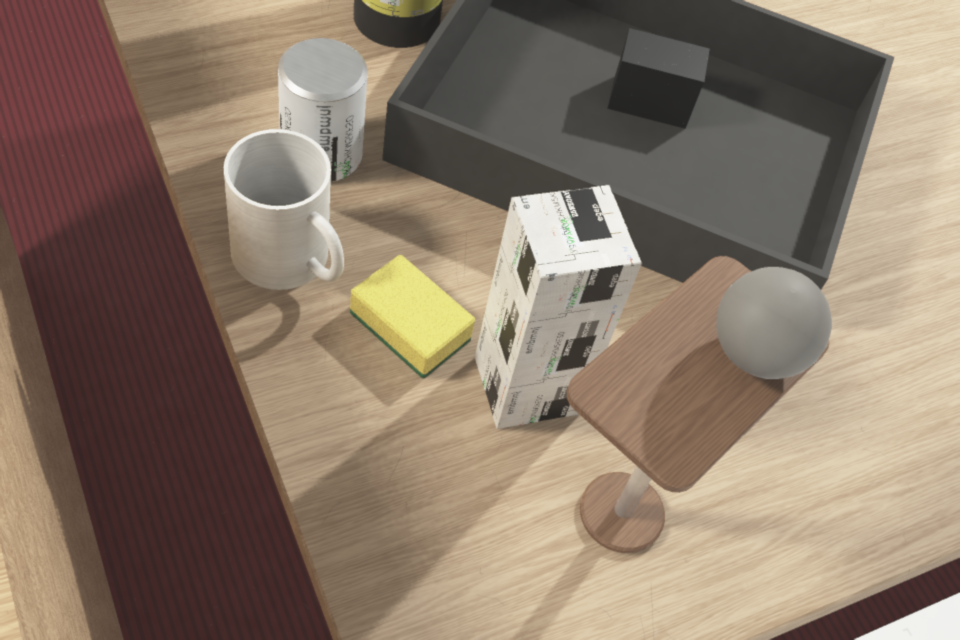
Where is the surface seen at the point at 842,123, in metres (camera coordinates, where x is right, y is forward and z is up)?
(0.364, 1.154, 0.197)

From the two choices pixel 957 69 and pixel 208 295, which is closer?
pixel 208 295

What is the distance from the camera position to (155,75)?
107.6 centimetres

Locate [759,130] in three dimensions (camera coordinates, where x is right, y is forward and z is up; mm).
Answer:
(276, 1133, 187)

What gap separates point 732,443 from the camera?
673 mm

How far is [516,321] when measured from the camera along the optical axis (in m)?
0.811

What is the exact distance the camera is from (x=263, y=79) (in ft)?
3.578

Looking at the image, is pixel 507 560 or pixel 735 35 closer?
pixel 507 560

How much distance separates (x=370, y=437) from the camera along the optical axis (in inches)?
35.13

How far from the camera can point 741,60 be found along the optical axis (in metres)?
1.176

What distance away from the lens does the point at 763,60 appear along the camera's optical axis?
1.165 metres

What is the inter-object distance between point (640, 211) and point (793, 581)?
1.059ft

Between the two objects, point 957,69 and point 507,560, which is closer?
point 507,560

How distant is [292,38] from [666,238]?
42.5 centimetres

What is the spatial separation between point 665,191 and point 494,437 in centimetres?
31.4

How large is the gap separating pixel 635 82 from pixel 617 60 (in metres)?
0.084

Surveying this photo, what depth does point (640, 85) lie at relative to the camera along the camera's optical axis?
3.577 ft
